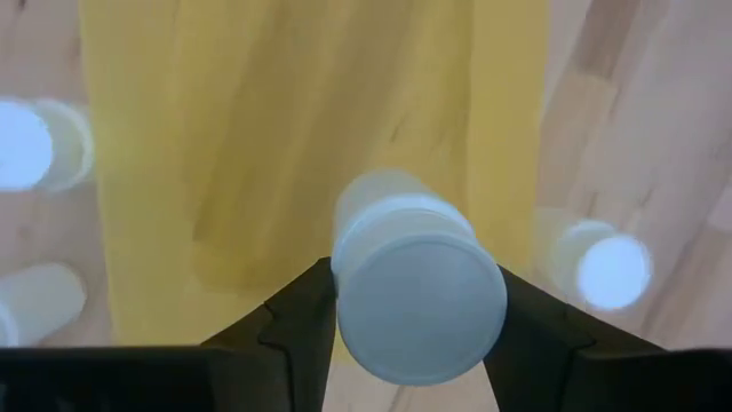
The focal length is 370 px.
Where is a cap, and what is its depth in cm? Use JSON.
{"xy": [420, 287], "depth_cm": 7.7}
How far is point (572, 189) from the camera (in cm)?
23.3
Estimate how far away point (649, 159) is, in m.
0.233
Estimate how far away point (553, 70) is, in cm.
22.1
